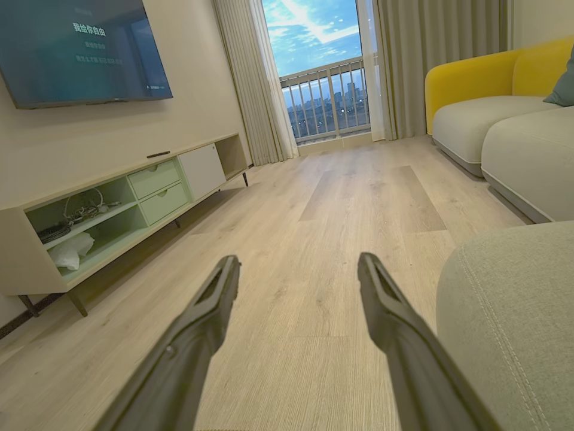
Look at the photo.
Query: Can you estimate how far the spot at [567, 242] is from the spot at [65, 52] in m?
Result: 2.12
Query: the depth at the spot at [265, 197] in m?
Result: 2.30
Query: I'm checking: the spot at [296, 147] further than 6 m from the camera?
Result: nope
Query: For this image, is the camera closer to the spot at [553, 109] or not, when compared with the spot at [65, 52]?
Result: yep
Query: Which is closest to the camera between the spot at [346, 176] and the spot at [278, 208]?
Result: spot at [278, 208]
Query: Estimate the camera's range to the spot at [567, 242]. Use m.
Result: 0.37
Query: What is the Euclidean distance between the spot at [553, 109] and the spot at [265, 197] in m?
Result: 1.76
